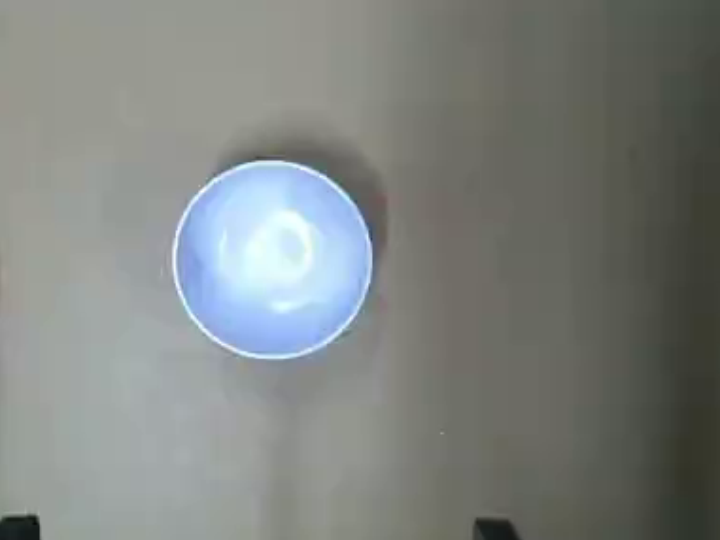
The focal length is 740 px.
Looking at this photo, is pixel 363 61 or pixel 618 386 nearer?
pixel 363 61

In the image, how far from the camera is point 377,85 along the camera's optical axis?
0.531m

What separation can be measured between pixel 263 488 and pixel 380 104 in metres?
0.303

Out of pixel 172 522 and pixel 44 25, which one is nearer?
pixel 44 25

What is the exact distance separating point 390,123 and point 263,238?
0.405 feet

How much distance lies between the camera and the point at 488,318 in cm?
55.6

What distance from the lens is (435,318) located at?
0.554 metres

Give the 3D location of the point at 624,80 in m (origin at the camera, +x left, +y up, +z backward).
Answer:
(-0.188, 0.135, -0.543)

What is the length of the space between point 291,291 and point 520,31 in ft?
0.808

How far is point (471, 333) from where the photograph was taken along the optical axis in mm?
557

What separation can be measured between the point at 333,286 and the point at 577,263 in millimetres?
182

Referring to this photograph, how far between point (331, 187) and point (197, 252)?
0.106 m

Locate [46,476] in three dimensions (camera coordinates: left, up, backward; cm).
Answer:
(24.5, -16.2, -54.9)

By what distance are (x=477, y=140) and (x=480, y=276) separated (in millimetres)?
99

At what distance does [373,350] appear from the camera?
55.4 centimetres

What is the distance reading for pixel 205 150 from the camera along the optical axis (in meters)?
0.529

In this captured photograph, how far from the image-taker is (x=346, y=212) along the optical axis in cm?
51.1

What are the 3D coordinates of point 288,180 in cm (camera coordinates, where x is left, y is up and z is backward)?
(5.1, 6.3, -51.9)

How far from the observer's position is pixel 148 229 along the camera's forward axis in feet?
1.747

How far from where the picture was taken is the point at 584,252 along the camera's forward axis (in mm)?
555

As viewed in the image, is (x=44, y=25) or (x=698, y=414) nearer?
(x=44, y=25)
